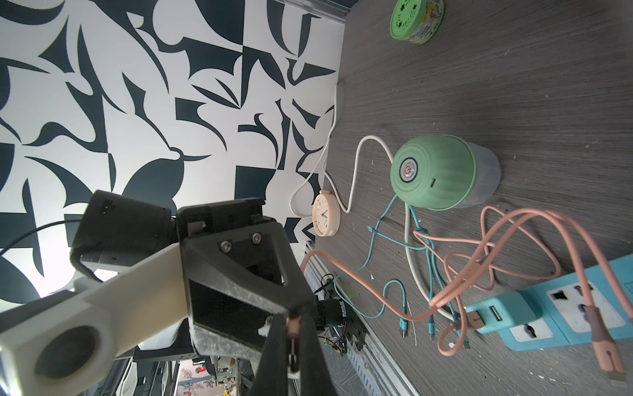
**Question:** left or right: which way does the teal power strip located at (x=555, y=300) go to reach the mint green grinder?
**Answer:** Left

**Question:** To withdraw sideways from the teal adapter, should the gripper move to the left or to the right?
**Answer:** Left

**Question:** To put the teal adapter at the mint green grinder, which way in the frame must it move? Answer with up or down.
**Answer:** Up

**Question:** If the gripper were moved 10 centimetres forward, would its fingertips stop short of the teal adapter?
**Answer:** No

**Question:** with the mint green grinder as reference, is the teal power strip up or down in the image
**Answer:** Down

